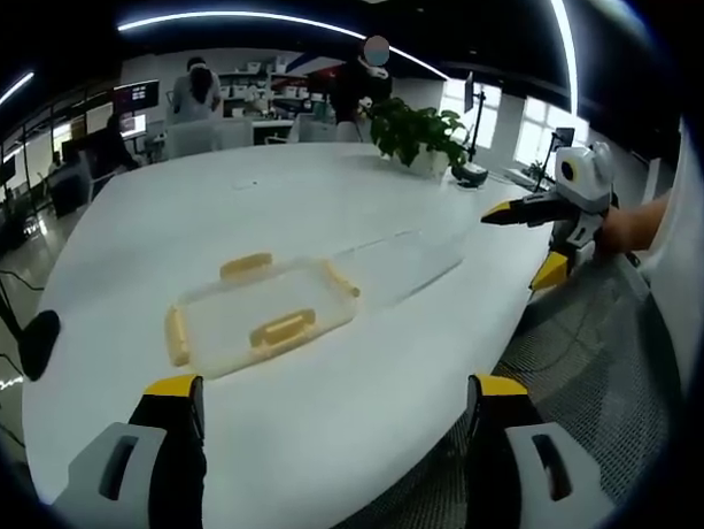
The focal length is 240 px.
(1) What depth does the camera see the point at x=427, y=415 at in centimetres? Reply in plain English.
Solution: From where the picture was taken, the point at x=427, y=415 is about 16.6 cm away.
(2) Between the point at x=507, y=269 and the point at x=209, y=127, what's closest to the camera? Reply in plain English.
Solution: Depth-wise, of the point at x=507, y=269 and the point at x=209, y=127, the nearer is the point at x=507, y=269.
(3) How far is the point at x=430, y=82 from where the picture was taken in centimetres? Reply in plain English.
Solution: Seen from the camera, the point at x=430, y=82 lies at a depth of 455.4 cm.
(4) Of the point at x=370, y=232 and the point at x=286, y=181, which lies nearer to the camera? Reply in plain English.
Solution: The point at x=370, y=232 and the point at x=286, y=181 differ in depth, and the closer of them is the point at x=370, y=232.
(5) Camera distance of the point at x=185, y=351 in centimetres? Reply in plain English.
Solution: In camera coordinates, the point at x=185, y=351 has a depth of 17.6 cm.
